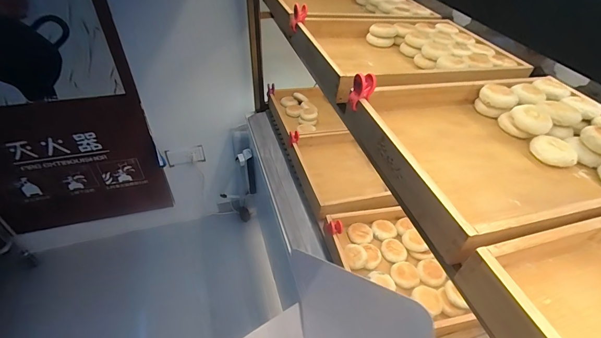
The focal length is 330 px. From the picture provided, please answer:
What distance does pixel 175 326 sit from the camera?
4.923 ft

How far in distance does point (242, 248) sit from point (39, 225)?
34.24 inches

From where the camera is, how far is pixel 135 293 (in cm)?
154.2

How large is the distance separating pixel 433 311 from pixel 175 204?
4.270 feet

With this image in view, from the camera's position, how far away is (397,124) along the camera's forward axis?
56.4 centimetres

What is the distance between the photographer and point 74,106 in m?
1.104

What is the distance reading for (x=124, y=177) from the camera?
1.374 metres

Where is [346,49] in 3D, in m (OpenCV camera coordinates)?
(0.105, -0.274, 0.748)

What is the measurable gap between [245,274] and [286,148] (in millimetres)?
758

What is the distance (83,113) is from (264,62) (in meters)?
0.778

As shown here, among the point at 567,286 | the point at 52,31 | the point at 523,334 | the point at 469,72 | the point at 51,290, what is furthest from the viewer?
the point at 51,290

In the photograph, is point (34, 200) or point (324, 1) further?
point (34, 200)

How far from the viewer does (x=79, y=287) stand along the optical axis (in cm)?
146.9

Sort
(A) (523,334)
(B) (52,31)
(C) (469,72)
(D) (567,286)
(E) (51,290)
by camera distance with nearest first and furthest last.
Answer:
(A) (523,334), (D) (567,286), (C) (469,72), (B) (52,31), (E) (51,290)

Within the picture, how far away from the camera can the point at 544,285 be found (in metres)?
0.338

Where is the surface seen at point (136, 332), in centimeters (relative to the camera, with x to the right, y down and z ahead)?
(-75.0, 74.8, 148.8)

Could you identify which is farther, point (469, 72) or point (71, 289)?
point (71, 289)

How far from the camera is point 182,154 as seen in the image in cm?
139.2

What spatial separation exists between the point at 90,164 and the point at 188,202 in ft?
1.520

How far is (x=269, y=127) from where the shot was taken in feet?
3.843

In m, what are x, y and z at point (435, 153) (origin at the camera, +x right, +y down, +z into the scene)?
(0.206, -0.023, 0.495)

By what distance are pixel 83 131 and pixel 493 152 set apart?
1.286 metres

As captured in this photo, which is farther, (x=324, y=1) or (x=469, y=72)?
(x=324, y=1)
